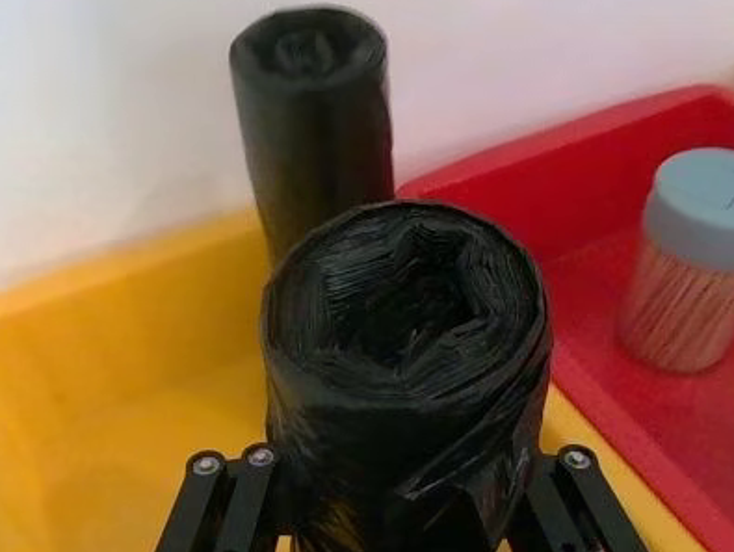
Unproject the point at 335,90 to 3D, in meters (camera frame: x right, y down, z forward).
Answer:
(-0.008, -0.046, 0.187)

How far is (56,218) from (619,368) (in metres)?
0.242

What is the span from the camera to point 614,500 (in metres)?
0.141

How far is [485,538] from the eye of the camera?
4.77 inches

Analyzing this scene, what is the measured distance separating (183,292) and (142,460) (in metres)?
0.069

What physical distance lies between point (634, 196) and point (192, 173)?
0.227m

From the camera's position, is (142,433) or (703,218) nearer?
(703,218)

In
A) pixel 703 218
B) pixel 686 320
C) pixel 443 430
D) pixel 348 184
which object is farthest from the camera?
pixel 686 320

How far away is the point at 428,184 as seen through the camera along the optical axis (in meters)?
0.317

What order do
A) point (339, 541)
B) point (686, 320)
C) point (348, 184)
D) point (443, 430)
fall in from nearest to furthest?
point (443, 430), point (339, 541), point (348, 184), point (686, 320)

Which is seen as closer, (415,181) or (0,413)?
(0,413)

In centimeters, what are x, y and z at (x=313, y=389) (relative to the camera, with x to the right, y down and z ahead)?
(-0.8, 1.7, 10.8)

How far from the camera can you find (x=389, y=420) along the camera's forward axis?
0.340 feet

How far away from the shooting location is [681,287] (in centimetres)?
28.8

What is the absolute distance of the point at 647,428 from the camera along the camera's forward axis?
11.89 inches

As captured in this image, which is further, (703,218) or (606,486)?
(703,218)

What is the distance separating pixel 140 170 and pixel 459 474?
19.9 centimetres

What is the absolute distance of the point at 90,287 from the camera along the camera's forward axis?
274 mm

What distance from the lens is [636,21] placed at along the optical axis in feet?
1.129

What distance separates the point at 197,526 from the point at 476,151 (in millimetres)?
245

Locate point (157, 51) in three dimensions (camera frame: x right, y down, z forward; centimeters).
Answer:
(-6.9, -7.4, 24.7)

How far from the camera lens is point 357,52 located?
0.647ft

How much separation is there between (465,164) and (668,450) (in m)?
0.149
